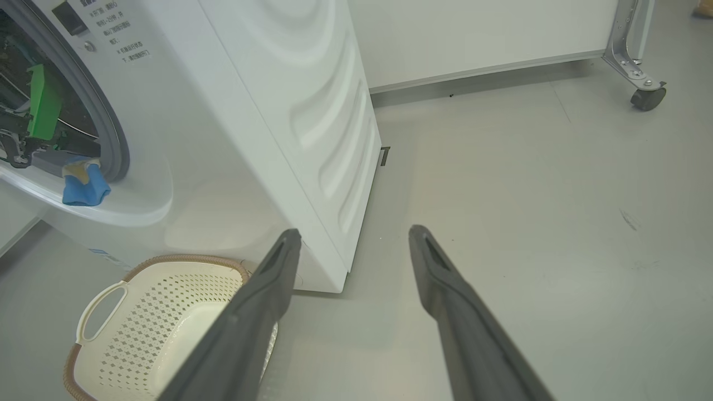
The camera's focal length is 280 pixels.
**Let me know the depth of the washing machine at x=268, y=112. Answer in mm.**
I'd estimate 294 mm.

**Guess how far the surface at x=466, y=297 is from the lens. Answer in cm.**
Around 7 cm.

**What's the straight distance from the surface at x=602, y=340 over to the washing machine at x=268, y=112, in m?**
~0.52 m

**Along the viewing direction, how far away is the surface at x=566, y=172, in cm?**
Estimated at 56 cm.

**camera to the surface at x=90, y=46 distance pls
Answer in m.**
Around 0.22 m.

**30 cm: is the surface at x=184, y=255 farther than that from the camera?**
yes

